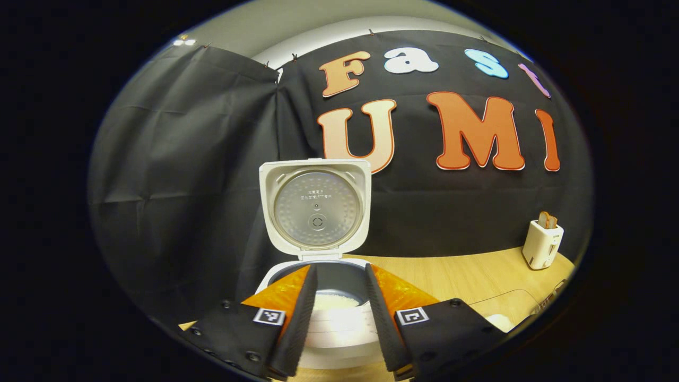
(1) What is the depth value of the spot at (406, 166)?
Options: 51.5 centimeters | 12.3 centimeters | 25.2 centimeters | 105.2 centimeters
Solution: 51.5 centimeters
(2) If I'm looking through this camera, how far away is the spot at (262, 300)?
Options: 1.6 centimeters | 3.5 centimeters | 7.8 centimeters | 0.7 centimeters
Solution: 7.8 centimeters
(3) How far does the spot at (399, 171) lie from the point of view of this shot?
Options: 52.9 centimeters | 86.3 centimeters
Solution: 52.9 centimeters
